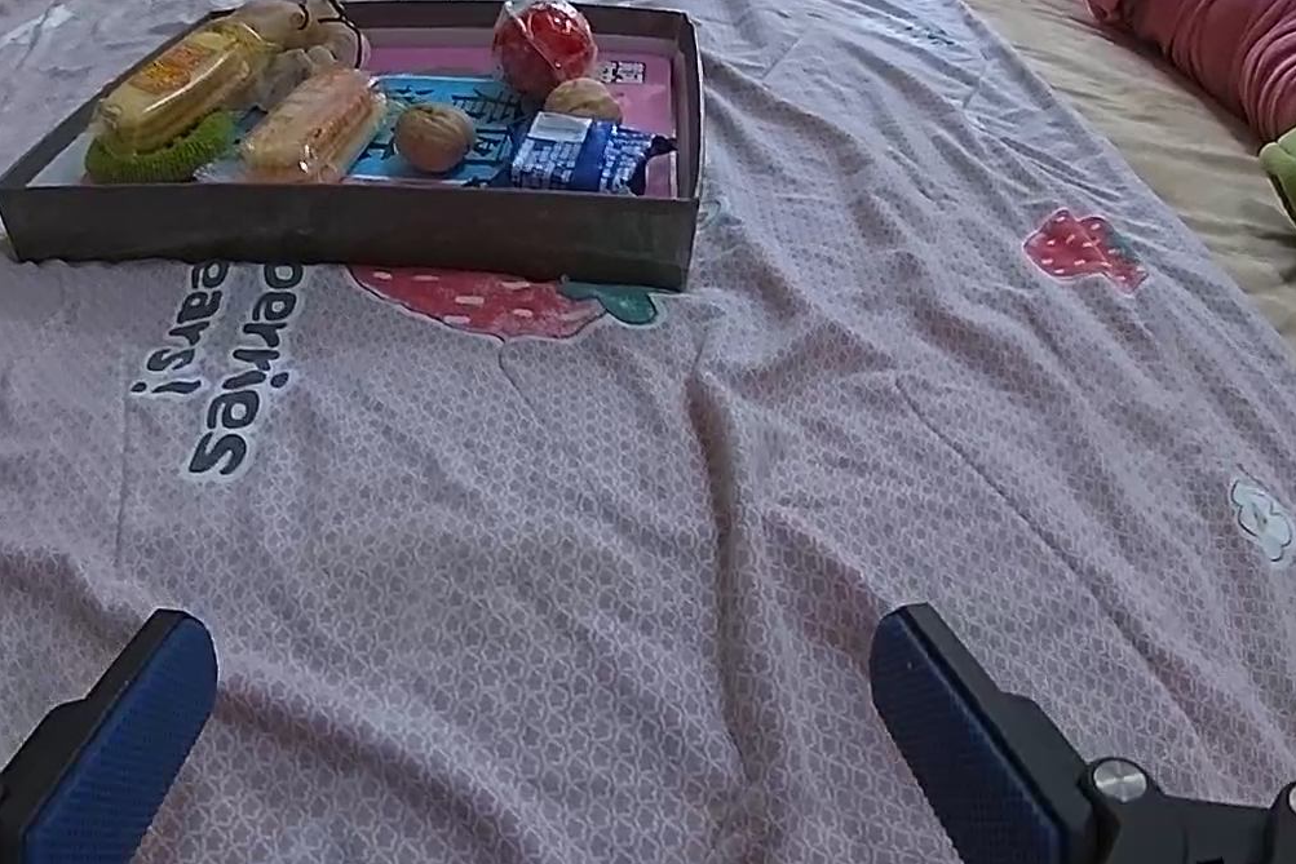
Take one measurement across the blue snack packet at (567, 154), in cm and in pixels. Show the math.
Real size ≈ 4.9 cm
Endpoints: (516, 146), (644, 167)
Size in pixels = √((644 − 516)² + (167 − 146)²) = 130 px
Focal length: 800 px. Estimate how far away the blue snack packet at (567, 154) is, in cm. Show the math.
Depth = focal length × real size / size in pixels = 800 × 4.9 / 130 = 30.2 cm
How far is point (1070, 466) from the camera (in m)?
0.193
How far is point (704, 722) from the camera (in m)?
0.145
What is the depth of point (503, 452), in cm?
20.4
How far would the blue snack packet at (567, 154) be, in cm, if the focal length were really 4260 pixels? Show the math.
Depth = focal length × real size / size in pixels = 4260 × 4.9 / 130 = 160.6 cm
